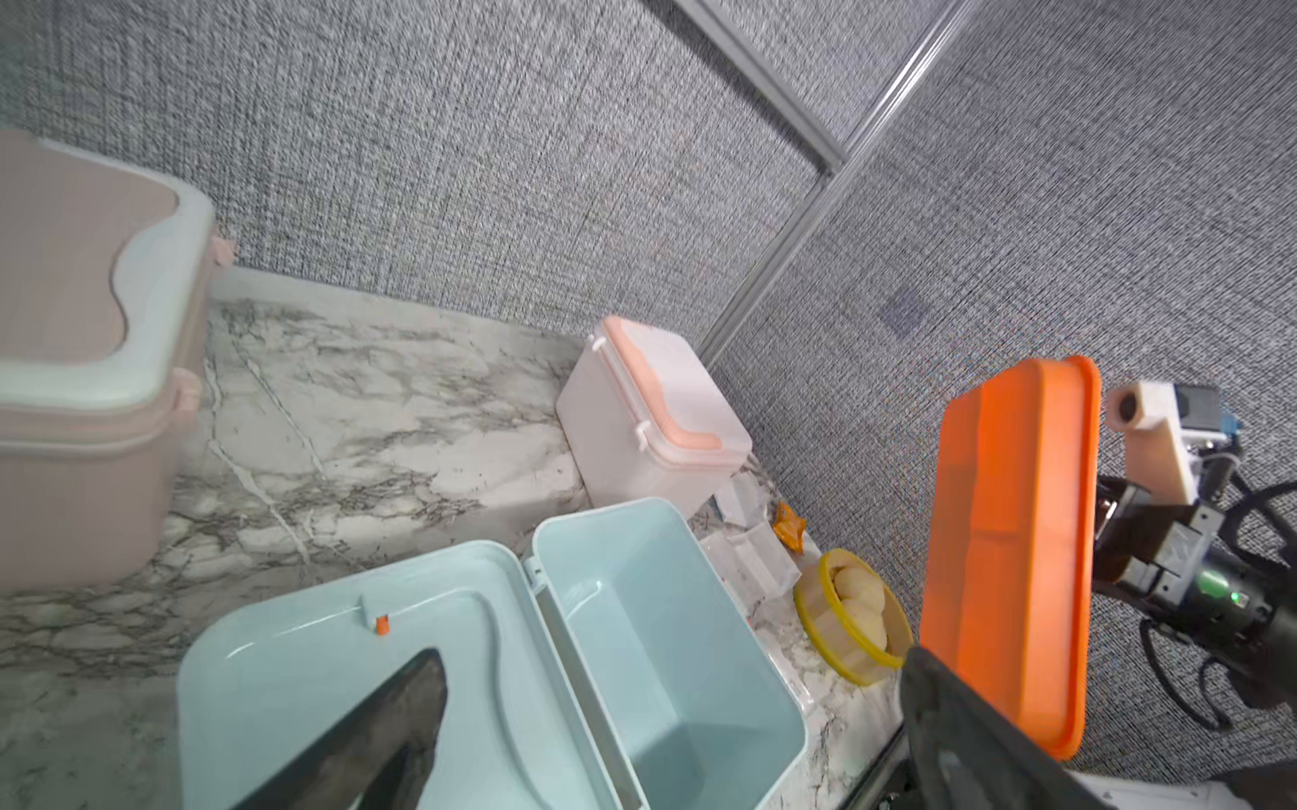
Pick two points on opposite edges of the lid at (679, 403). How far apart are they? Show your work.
Physical span ≈ 18.7 cm
Edge pixels: (623, 318), (711, 451)
Span in pixels = √((711 − 623)² + (451 − 318)²) = 159 px
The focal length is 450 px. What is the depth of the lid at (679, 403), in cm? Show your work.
Depth = focal length × physical span ÷ span in pixels = 450 × 18.7 ÷ 159 = 52.9 cm
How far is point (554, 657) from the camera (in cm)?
26.7
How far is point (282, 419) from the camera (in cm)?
39.3
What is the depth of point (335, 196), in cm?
52.9
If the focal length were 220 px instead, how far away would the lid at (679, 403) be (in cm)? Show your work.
Depth = focal length × physical span ÷ span in pixels = 220 × 18.7 ÷ 159 = 25.9 cm
